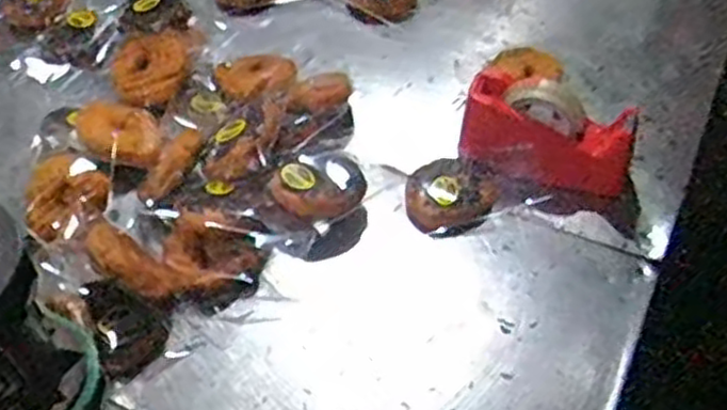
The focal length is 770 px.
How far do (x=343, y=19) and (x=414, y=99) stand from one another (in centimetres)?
19.9

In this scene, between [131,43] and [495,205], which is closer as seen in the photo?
[495,205]

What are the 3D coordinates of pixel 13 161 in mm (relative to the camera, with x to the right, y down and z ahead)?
(-451, -56, 996)

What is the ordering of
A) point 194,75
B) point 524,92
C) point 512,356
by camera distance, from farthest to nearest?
1. point 194,75
2. point 524,92
3. point 512,356

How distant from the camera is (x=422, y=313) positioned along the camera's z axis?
0.814 meters

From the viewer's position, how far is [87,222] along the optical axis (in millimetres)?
808

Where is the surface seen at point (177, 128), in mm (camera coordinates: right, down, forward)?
(-229, -94, 951)

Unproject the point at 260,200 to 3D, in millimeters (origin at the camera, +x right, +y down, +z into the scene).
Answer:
(-111, -5, 836)

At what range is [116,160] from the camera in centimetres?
89.7

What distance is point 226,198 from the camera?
839 mm

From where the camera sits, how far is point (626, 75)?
3.479 ft

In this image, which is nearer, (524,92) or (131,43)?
(524,92)

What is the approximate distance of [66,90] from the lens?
101.3 cm

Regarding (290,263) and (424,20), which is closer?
(290,263)

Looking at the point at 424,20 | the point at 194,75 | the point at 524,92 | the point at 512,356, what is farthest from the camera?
the point at 424,20

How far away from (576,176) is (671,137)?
156mm

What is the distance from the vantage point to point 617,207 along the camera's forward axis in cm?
86.7

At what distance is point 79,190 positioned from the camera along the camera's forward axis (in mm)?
864

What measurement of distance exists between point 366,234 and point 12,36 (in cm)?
62.9

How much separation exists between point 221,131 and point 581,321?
450mm

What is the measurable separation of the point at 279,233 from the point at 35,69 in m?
0.436

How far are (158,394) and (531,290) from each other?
399 millimetres

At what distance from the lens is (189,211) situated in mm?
834
